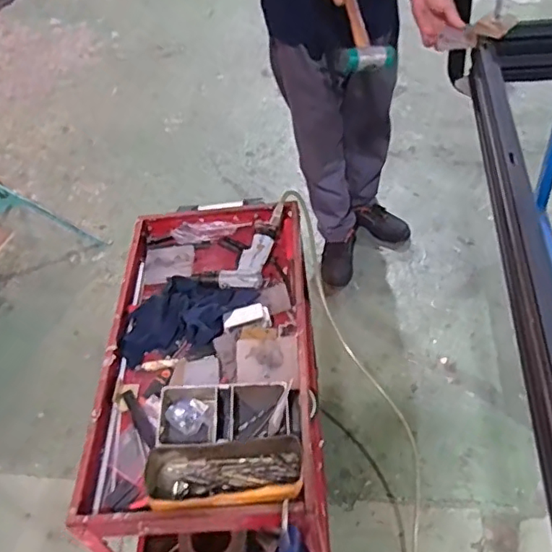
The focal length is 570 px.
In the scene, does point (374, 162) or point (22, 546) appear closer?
point (22, 546)

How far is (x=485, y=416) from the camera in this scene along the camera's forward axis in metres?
1.581

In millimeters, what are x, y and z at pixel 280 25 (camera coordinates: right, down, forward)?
(12, -624, 1408)

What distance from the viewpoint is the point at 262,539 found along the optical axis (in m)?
1.078

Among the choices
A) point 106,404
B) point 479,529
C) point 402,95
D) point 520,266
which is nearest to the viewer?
point 520,266

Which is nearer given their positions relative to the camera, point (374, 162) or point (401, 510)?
point (401, 510)

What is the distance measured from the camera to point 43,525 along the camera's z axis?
4.806 ft

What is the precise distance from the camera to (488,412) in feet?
5.201

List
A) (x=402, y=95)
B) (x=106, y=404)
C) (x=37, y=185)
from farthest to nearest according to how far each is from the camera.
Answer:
(x=402, y=95) → (x=37, y=185) → (x=106, y=404)

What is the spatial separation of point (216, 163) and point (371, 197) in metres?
0.798

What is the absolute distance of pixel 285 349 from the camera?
96.1 cm

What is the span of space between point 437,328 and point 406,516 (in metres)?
0.615

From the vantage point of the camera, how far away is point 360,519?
140.0 centimetres

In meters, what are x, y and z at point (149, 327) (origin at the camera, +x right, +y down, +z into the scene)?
(-0.233, 0.096, 1.046)

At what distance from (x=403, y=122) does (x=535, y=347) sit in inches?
83.53

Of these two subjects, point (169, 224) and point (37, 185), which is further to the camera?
point (37, 185)

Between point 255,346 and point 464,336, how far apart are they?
102.0 cm

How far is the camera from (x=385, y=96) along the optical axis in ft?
5.195

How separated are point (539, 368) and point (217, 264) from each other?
26.71 inches

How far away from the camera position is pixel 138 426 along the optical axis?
0.945 metres

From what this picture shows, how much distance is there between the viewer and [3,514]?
1473mm

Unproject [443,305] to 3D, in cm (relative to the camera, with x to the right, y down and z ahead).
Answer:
(55.4, 9.7, 186.5)

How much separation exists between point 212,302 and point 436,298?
1.019 meters
